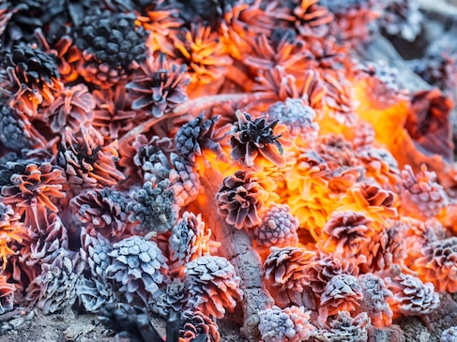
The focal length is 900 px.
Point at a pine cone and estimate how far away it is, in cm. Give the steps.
Position in the image: (110, 48)
Edge pixels: (99, 85), (121, 13)
Apparent size = sqrt((121 - 99)^2 + (85 - 13)^2) = 75 px
Real size ≈ 4.6 cm
Distance = focal length * real size / apparent size = 900 * 4.6 / 75 = 55.2 cm
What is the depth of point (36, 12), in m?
0.566
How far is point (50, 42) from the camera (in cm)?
55.2
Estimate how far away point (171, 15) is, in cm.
57.5
